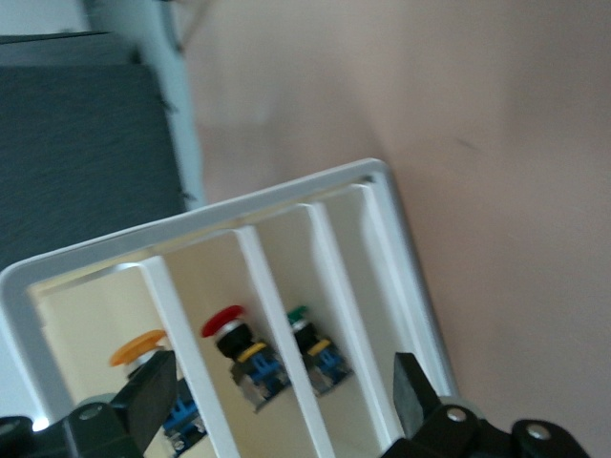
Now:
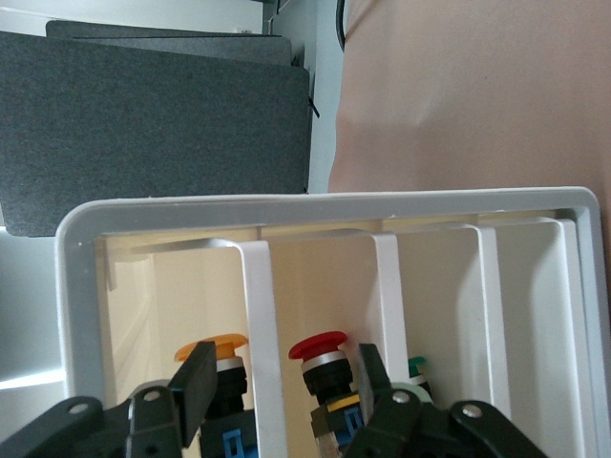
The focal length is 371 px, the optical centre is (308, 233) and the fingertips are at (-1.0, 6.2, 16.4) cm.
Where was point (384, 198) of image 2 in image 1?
[235, 203]
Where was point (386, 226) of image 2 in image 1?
[245, 220]
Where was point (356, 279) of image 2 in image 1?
[235, 263]
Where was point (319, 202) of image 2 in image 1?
[188, 219]
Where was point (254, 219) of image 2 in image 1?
[143, 243]
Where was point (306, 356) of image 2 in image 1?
[215, 331]
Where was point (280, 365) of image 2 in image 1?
[197, 344]
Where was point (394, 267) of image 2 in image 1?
[259, 249]
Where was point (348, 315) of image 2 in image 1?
[238, 289]
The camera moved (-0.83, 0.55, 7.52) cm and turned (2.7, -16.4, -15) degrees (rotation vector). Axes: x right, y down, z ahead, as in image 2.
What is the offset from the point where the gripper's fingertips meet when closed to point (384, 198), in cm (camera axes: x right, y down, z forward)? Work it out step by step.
Same point in image 1: (235, 203)
Lens distortion: small
With the camera's turn undone = (235, 203) rotated by (-2.7, 16.4, 15) degrees = (349, 217)
Disparity in x = 349 - 384 = -35 px
Pixels from centre = 349 - 308 = 41 px
Depth = (focal length * move right - pixels from centre * move ahead) / disparity = (371 * (-0.83) - 41 * 7.52) / (-35) = (-307.93 - 308.32) / (-35) = -616.25 / (-35) = 17.6 cm
Right of the camera = (x - centre x) * depth / focal length = (384 - 308) * 17.6 / 371 = 3.6 cm
Down from the camera = (y - centre y) * depth / focal length = (198 - 233) * 17.6 / 371 = -1.7 cm
Offset = (right, down, depth) - fingertips = (3.6, -1.7, 17.6) - (-1.0, 6.2, 16.4) = (4.6, -7.9, 1.2) cm
Between the fingers? no
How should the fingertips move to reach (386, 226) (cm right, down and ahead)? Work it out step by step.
Same point in image 1: (245, 220)
Lens distortion: small
With the camera's turn undone = (245, 220) rotated by (-2.7, 16.4, 15) degrees = (354, 236)
Disparity in x = 354 - 386 = -32 px
Pixels from centre = 354 - 308 = 46 px
Depth = (focal length * move right - pixels from centre * move ahead) / disparity = (371 * (-0.83) - 46 * 7.52) / (-32) = (-307.93 - 345.92) / (-32) = -653.85 / (-32) = 20.4 cm
Right of the camera = (x - centre x) * depth / focal length = (386 - 308) * 20.4 / 371 = 4.3 cm
Down from the camera = (y - centre y) * depth / focal length = (226 - 233) * 20.4 / 371 = -0.4 cm
Offset = (right, down, depth) - fingertips = (4.3, -0.4, 20.4) - (-1.0, 6.2, 16.4) = (5.3, -6.6, 4.0) cm
Between the fingers? no
